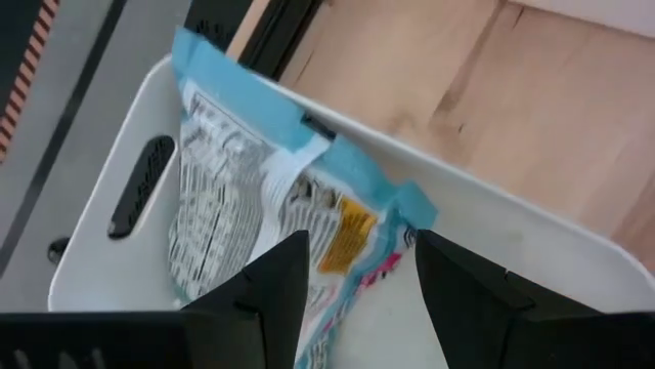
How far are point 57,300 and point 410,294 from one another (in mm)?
163

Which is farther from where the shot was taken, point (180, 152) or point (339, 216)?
point (180, 152)

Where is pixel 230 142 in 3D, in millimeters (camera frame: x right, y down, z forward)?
(-39, -18, 130)

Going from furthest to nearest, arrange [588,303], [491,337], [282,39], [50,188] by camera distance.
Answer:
1. [50,188]
2. [282,39]
3. [588,303]
4. [491,337]

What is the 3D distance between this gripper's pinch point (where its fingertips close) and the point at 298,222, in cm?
2.8

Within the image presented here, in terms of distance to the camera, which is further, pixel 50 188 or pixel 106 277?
pixel 50 188

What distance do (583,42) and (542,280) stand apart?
0.120 m

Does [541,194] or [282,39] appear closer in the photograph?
[541,194]

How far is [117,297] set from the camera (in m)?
0.162

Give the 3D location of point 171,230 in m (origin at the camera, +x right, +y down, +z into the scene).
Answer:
(-0.086, 0.022, 0.178)

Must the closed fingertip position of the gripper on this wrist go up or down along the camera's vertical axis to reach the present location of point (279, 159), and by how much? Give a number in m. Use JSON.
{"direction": "up", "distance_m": 0.030}

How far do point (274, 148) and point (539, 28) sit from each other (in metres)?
0.153

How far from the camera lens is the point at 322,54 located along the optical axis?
203 millimetres

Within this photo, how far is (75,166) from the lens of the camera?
1355mm

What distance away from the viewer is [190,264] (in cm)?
16.9

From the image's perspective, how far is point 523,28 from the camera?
17.1 centimetres

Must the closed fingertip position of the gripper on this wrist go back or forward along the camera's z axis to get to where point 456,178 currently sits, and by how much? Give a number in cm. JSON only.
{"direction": "forward", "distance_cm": 6.3}

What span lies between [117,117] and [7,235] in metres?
0.780

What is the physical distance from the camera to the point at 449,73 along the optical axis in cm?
18.1

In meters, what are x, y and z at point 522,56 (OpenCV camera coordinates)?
(0.100, -0.068, 0.171)

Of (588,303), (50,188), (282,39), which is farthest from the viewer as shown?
(50,188)

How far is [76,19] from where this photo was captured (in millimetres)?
1398

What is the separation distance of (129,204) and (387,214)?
121 millimetres

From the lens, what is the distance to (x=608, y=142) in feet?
0.517

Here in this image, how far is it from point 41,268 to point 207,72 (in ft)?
5.768

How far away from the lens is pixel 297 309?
3.49 inches

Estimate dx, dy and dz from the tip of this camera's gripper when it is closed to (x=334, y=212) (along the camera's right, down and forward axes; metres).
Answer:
(-0.009, -0.010, 0.011)
